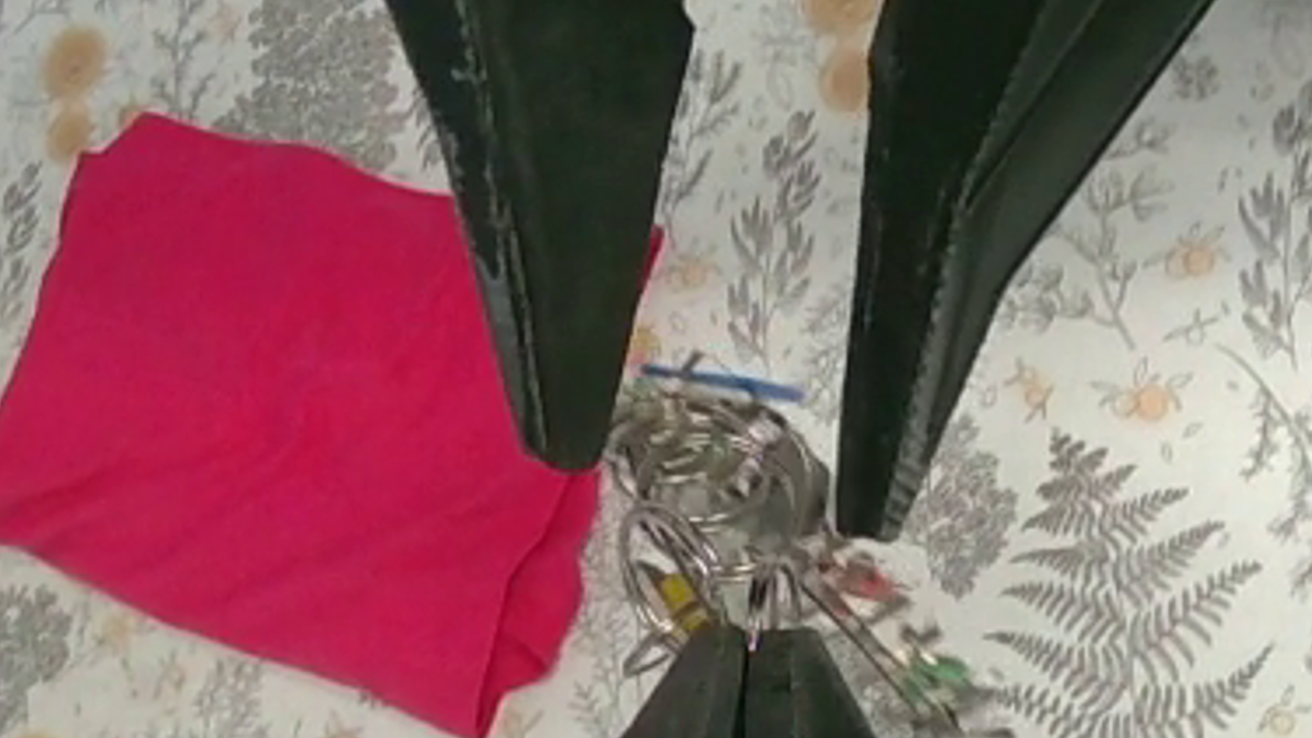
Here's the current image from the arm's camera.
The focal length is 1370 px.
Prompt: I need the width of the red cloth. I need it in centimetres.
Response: About 21.3 cm.

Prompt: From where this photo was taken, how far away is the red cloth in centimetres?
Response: About 60.1 cm.

